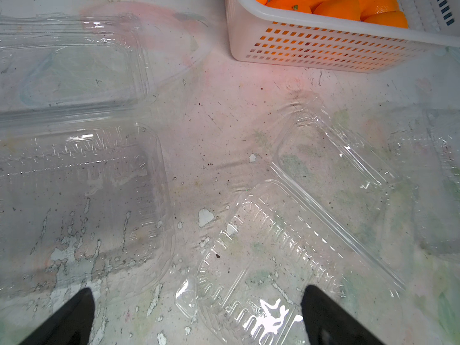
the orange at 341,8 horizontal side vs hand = right
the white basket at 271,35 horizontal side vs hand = right
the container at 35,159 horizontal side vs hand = left
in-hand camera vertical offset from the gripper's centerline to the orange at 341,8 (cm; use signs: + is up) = 14
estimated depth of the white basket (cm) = 25
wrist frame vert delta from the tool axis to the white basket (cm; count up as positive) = 10
